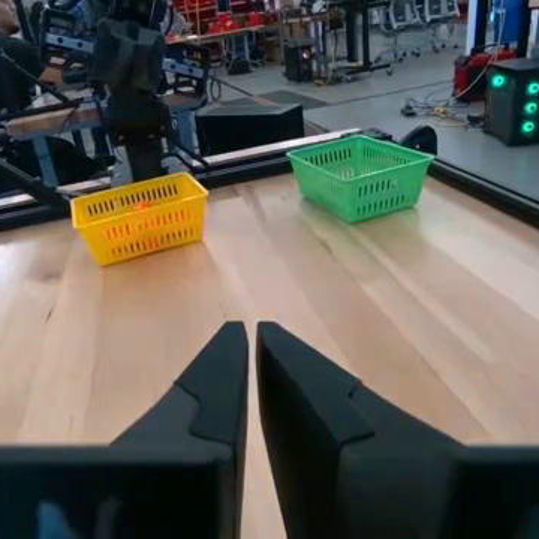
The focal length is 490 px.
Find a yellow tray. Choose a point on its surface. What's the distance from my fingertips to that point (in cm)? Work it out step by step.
Where the fingertips would meet: pixel (252, 349), depth ≈ 10.9 cm
Yellow tray: pixel (138, 219), depth ≈ 52.8 cm
Ahead = object depth − fingertip depth = 52.8 − 10.9 = 41.9 cm
Right of the fingertips ≈ -8.3 cm
Down from the fingertips ≈ -7.0 cm
Straight-line distance = √(ahead² + right² + down²) = √(41.9² + (-8.3)² + (-7.0)²) = 43.3 cm
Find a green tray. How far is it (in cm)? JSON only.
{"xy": [378, 177], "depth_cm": 52.0}
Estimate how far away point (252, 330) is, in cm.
39.6
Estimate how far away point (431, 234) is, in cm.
49.2
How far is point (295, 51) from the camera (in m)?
5.554
